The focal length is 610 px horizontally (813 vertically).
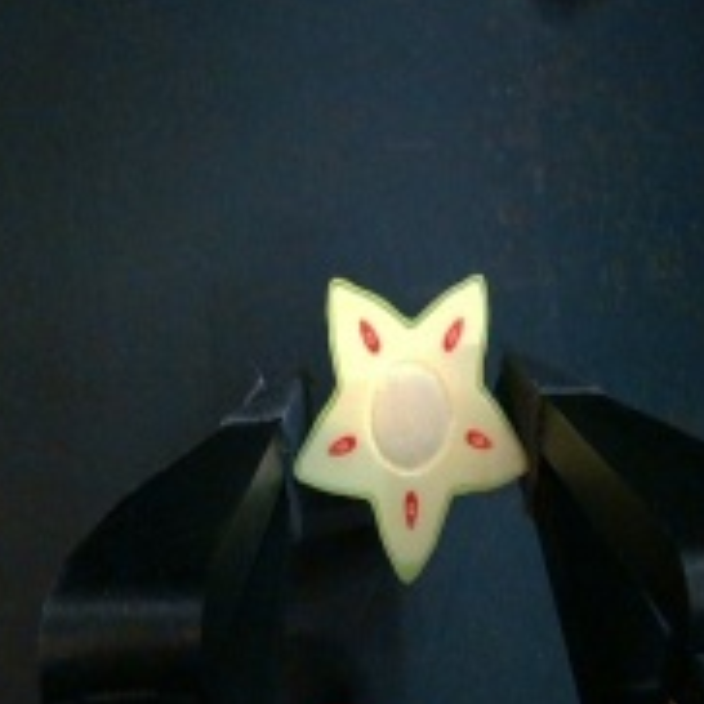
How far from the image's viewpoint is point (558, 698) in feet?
0.67

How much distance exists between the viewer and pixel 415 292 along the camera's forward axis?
0.21m

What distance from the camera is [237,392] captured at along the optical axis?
20.2 cm

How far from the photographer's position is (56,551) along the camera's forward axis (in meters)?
0.19

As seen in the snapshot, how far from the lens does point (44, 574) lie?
19.0 cm

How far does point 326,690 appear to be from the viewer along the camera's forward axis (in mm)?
197
